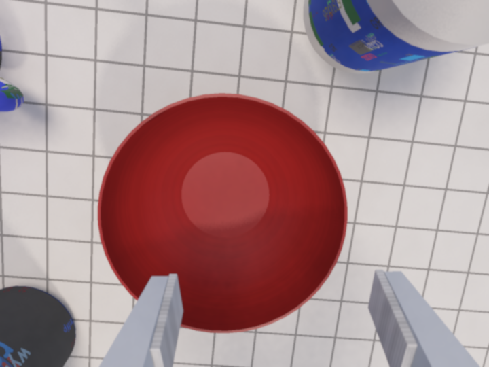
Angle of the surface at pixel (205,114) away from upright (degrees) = 31
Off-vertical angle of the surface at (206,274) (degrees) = 38
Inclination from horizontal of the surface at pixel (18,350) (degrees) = 90
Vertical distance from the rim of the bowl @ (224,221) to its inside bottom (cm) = 5
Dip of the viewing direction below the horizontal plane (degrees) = 78
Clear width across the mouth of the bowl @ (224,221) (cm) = 12
